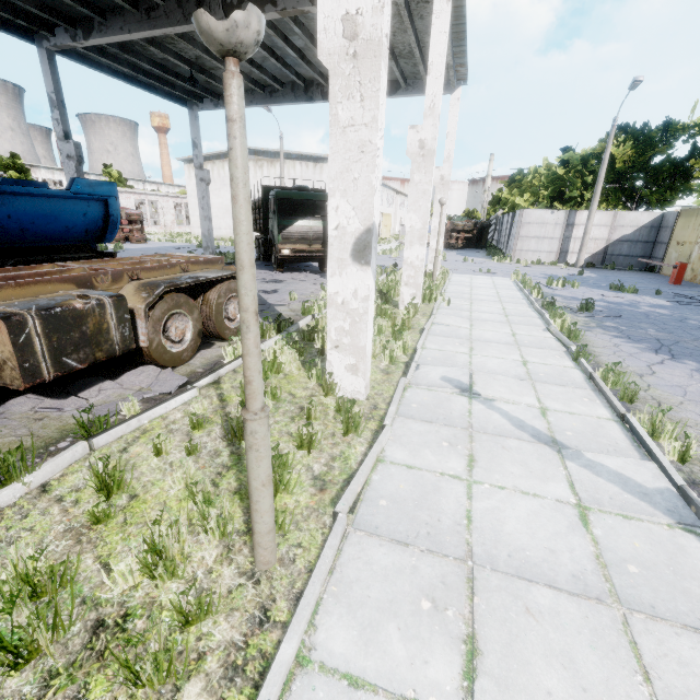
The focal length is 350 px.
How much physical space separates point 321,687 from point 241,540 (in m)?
1.19

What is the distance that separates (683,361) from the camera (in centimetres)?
722

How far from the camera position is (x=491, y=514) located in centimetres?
321

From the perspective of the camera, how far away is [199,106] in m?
17.8

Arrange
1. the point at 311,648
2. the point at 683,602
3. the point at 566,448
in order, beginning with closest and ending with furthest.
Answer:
1. the point at 311,648
2. the point at 683,602
3. the point at 566,448

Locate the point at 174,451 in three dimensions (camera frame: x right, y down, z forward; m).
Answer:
(-1.97, 1.13, 3.92)

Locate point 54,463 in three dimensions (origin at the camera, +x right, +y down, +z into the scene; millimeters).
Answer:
(-2942, 1126, 3480)

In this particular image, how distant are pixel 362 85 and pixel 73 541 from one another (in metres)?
5.18

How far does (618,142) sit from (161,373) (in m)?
30.5

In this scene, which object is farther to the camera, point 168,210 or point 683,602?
point 168,210

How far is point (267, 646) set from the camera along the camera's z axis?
2158mm

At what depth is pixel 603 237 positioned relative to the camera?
24.2 m

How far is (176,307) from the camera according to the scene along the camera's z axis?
588 cm

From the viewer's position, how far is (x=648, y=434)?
4562 millimetres

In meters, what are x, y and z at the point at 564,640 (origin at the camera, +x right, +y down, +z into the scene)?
(1.37, 1.85, 2.23)

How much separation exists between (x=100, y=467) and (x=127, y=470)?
1.01ft

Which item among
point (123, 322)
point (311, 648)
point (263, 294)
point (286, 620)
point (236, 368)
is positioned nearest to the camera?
point (311, 648)

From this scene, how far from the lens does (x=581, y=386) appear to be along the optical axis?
589 cm

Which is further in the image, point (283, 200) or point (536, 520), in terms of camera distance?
point (283, 200)

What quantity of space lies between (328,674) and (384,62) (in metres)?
5.41

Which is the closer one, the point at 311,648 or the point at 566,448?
the point at 311,648

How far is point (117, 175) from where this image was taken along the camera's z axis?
185ft

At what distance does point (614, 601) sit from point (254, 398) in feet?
9.55
